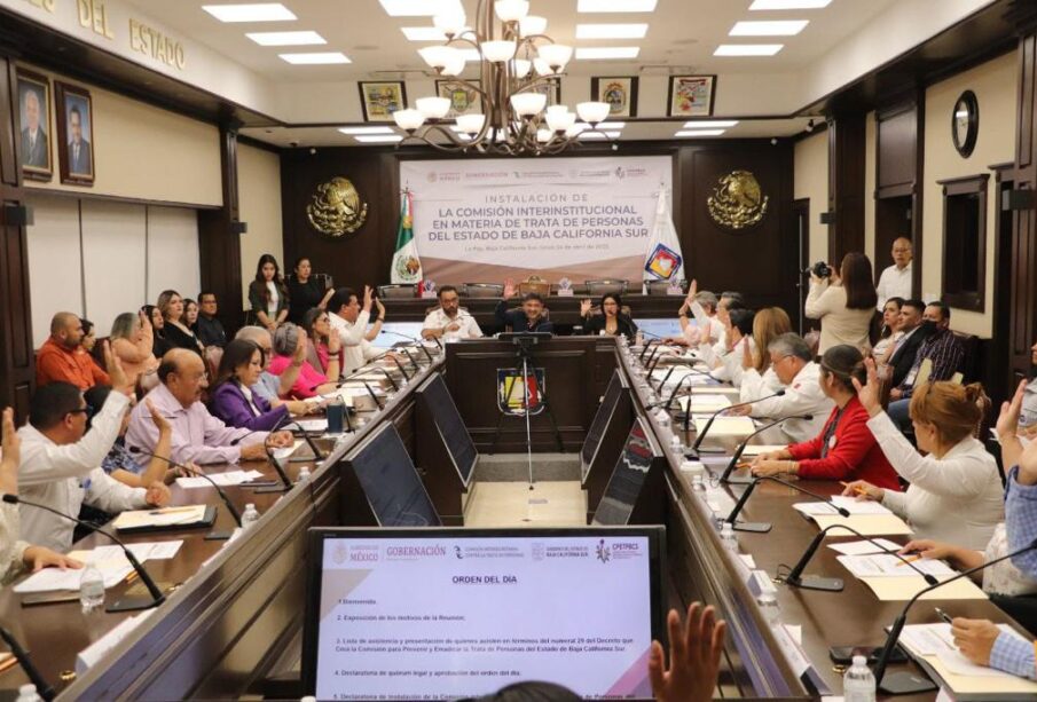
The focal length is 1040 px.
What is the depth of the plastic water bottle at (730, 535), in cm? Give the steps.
Edge pixels: (723, 521), (733, 553)
Actual size across the line of sight ≈ 8.3 cm
Size in pixels = √((733 − 723)² + (553 − 521)²) = 34 px
Distance from the camera = focal length × actual size / size in pixels = 1040 × 8.3 / 34 = 253.9 cm
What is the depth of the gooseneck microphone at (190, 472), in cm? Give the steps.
Edge pixels: (155, 450), (241, 517)
Actual size across the line of sight ≈ 31.2 cm
Size in pixels = √((241 − 155)² + (517 − 450)²) = 109 px
Distance from the camera = focal length × actual size / size in pixels = 1040 × 31.2 / 109 = 297.7 cm
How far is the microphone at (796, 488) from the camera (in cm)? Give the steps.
Edge pixels: (730, 525), (846, 508)
Actual size across the line of sight ≈ 33.6 cm
Size in pixels = √((846 − 730)² + (525 − 508)²) = 117 px
Distance from the camera = focal length × actual size / size in pixels = 1040 × 33.6 / 117 = 298.7 cm
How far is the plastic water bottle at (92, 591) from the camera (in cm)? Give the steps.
Edge pixels: (90, 562), (90, 612)
Actual size across the line of sight ≈ 11.5 cm
Size in pixels = 612 − 562 = 50 px
Distance from the camera = focal length × actual size / size in pixels = 1040 × 11.5 / 50 = 239.2 cm
